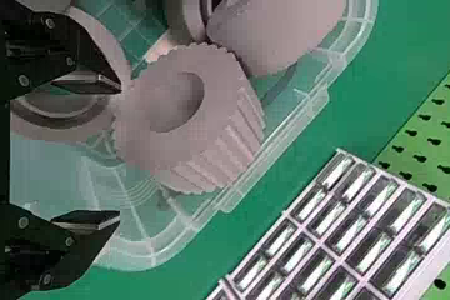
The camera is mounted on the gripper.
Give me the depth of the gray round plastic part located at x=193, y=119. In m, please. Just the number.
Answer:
0.175
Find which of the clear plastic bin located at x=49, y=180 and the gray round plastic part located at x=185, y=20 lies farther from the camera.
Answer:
gray round plastic part
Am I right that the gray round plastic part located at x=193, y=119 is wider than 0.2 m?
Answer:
no
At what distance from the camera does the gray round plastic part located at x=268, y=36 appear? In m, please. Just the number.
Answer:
0.172
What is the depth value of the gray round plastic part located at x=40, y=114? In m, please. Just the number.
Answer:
0.200
